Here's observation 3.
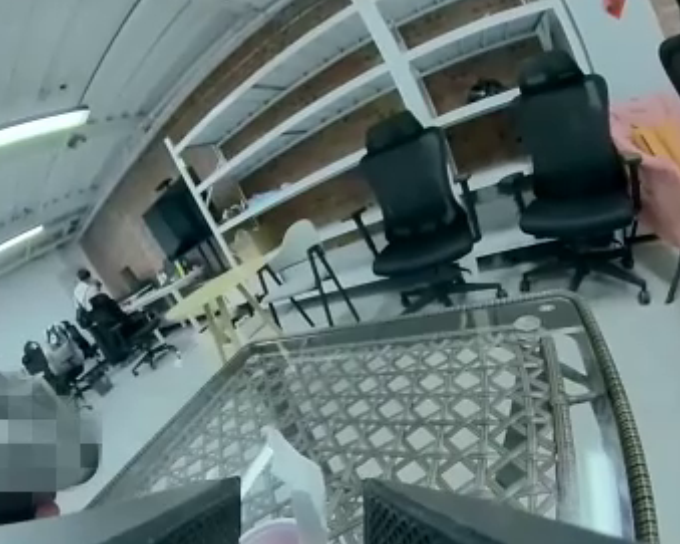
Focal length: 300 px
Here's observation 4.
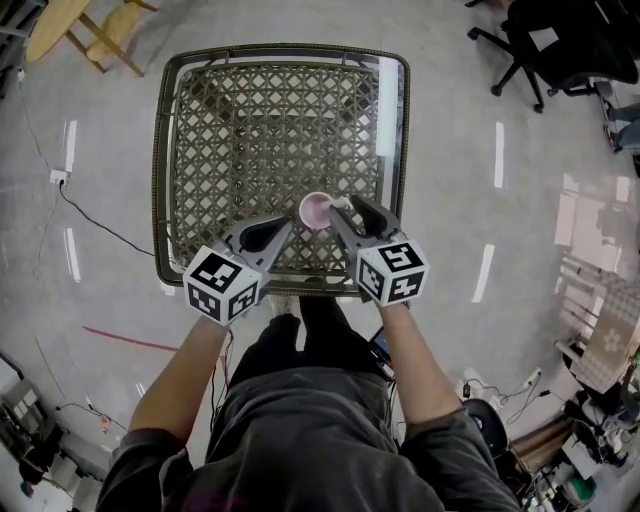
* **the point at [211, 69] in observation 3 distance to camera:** 253 cm
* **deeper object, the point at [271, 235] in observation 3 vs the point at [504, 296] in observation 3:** the point at [271, 235] in observation 3
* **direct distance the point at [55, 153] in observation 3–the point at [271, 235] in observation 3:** 263 cm
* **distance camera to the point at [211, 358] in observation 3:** 247 cm
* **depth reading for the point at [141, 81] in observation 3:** 247 cm
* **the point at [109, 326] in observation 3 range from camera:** 300 cm
